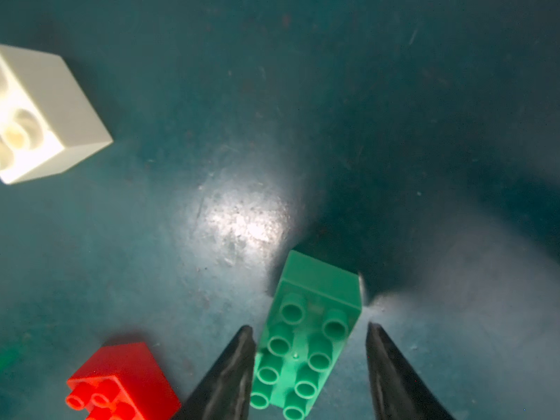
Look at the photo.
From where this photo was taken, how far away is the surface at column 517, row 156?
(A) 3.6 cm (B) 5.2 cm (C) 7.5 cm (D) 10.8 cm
(C) 7.5 cm
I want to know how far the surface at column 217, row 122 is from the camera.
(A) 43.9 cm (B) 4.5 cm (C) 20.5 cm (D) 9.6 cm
(D) 9.6 cm
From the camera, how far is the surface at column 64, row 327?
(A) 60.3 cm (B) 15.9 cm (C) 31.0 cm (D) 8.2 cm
(B) 15.9 cm
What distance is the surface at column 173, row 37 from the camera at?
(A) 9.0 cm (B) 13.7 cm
(A) 9.0 cm
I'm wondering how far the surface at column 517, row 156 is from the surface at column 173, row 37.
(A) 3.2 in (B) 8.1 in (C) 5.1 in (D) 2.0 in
(C) 5.1 in
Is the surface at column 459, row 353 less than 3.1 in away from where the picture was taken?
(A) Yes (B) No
(B) No
